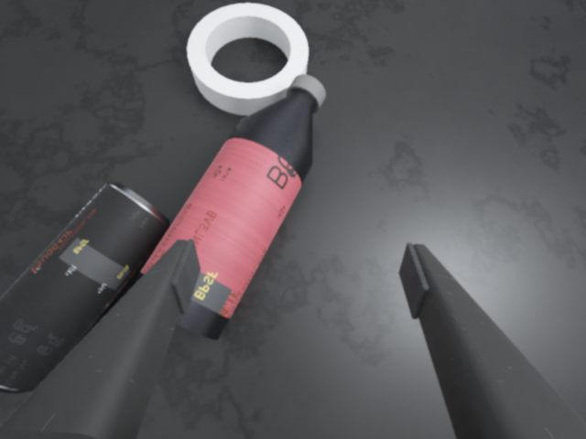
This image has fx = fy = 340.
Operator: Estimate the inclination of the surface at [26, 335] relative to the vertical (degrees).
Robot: 63
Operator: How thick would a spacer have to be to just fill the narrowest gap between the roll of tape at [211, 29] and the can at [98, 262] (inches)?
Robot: 4.3
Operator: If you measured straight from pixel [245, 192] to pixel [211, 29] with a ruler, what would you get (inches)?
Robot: 7.2
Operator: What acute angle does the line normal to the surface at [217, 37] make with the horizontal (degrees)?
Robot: 0
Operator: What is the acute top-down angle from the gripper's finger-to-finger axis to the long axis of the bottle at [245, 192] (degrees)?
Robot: 65
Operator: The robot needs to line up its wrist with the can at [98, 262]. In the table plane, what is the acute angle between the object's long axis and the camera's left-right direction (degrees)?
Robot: 57
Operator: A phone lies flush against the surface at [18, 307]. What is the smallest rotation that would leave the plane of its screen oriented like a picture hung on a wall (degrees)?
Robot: 87
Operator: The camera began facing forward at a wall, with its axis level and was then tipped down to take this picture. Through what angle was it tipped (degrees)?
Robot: 71
